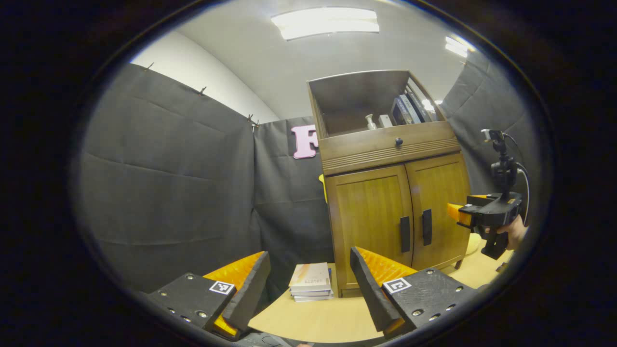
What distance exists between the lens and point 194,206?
1.067ft

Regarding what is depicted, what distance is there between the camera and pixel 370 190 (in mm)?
215

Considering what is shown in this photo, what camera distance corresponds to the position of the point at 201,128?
1.360 feet

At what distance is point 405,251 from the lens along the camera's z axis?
173 millimetres

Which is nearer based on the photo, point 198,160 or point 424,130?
point 424,130

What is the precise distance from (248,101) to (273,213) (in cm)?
121.4

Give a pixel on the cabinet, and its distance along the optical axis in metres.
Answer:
[390, 192], 0.208 metres

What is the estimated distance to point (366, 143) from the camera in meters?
0.234

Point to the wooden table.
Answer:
[308, 320]

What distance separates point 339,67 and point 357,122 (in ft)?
3.724

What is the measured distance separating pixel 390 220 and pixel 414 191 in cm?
6.8

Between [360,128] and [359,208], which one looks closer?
[359,208]

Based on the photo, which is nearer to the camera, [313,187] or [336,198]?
[336,198]

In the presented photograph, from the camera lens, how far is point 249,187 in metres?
0.493

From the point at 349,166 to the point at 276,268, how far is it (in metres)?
0.421

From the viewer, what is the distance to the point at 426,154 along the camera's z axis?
20.3 cm

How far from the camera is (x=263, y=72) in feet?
3.629

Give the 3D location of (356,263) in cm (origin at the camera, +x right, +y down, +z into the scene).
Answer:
(4.2, 8.7, 10.8)

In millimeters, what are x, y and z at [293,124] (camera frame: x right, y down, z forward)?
(-59, -249, 622)
